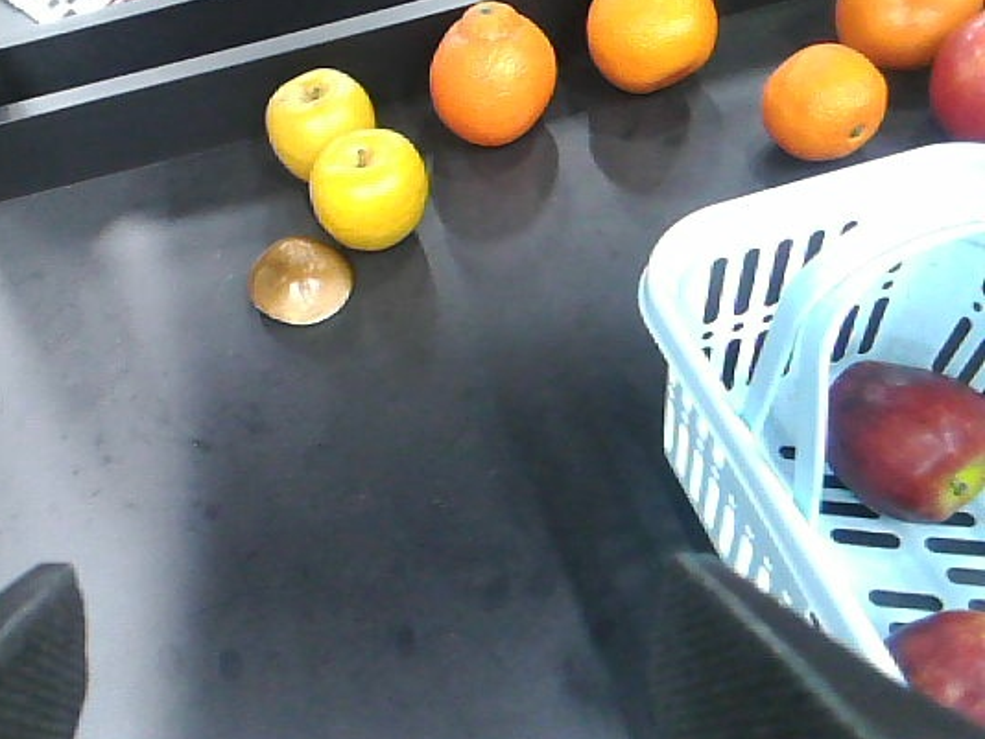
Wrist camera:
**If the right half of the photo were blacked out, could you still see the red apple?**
No

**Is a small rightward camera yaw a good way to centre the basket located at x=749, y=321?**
Yes

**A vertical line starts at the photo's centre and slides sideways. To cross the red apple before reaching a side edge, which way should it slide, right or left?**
Right

